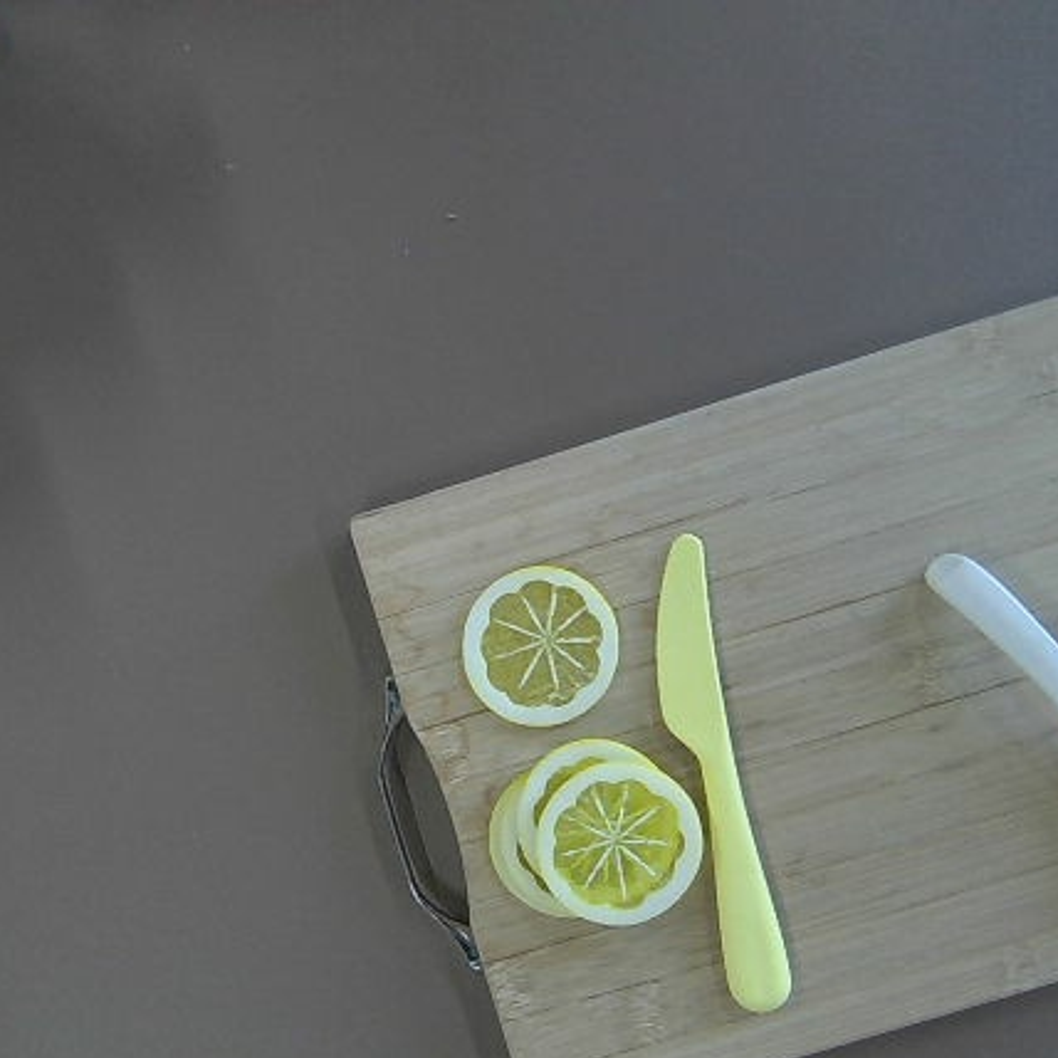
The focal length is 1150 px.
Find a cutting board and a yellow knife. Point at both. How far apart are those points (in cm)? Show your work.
Cutting board: pixel (950, 859), depth ≈ 42.3 cm
Yellow knife: pixel (688, 661), depth ≈ 42.8 cm
Difference across the image ≈ 12.0 cm
Depth difference = 42.8 - 42.3 = 0.5 cm
Distance = √(difference across the image² + depth difference²) = √(12.0² + 0.5²) = 12.0 cm
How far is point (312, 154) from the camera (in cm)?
46.3
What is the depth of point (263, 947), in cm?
44.8
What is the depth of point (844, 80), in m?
0.45
